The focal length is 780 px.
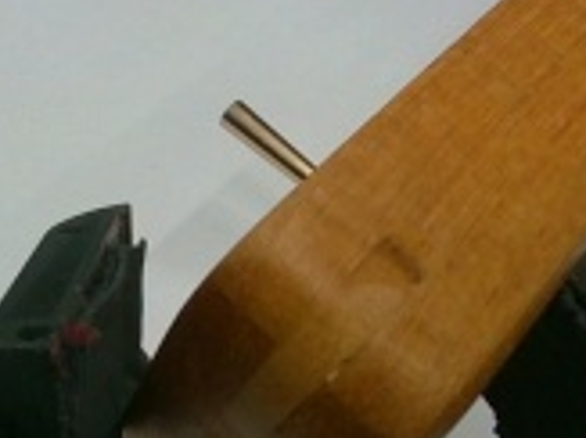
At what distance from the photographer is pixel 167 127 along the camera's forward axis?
24.8cm

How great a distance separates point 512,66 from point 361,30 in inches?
8.03

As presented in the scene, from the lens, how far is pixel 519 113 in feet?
0.263

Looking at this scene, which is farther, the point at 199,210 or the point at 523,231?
the point at 199,210

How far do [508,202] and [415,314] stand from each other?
0.016m

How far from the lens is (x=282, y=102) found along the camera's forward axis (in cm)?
25.5

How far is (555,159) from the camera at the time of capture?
0.078 metres

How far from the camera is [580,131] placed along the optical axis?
81mm

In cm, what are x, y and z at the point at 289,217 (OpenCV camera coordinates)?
(0.0, 0.0, 7.0)

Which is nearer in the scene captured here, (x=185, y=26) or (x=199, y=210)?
(x=199, y=210)

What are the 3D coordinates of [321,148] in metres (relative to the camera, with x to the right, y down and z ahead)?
(0.008, -0.021, 0.237)

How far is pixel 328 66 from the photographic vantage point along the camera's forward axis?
0.875ft

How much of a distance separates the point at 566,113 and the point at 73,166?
0.597 ft

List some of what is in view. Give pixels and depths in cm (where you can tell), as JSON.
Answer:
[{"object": "bar", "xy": [555, 87], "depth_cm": 8.3}, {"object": "pin", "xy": [267, 141]}]

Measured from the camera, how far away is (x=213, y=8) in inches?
11.69

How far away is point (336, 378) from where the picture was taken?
0.064 meters

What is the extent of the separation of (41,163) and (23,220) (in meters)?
0.025

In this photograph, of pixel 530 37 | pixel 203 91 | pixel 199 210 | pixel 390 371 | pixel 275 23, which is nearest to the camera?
pixel 390 371
